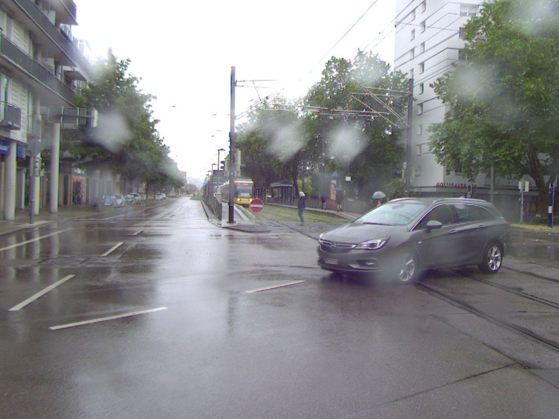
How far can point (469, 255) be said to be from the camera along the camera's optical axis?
9.35m

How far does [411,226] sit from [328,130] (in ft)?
201

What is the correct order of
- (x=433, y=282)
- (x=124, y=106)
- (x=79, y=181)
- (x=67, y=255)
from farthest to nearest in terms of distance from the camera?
(x=79, y=181) > (x=124, y=106) > (x=67, y=255) > (x=433, y=282)

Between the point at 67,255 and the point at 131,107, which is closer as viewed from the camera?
the point at 67,255

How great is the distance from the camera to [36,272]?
2287cm

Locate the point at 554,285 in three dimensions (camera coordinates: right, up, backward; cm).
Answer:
(461, -122, -806)

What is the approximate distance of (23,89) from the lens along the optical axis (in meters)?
24.6

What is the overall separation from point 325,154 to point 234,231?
5764 centimetres

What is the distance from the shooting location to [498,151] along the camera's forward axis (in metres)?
41.7

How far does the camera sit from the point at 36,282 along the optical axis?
893 inches

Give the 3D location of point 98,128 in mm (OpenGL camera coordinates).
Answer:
(-15500, 6689, -39977)

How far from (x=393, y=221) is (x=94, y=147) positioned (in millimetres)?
35951

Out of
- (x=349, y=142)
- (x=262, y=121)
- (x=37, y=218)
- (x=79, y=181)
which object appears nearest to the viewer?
(x=37, y=218)

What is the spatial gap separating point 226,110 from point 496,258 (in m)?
20.7

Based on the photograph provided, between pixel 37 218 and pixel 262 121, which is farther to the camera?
pixel 262 121

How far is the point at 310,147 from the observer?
2749 inches

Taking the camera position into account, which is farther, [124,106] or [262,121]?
[262,121]

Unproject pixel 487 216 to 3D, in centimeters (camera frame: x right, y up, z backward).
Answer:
(434, -13, -998)

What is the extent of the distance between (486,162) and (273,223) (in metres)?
41.2

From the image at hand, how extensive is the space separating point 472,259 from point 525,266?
5.87 feet

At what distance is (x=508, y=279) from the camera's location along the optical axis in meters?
8.77

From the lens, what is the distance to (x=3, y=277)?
2353cm

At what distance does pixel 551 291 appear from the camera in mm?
7673
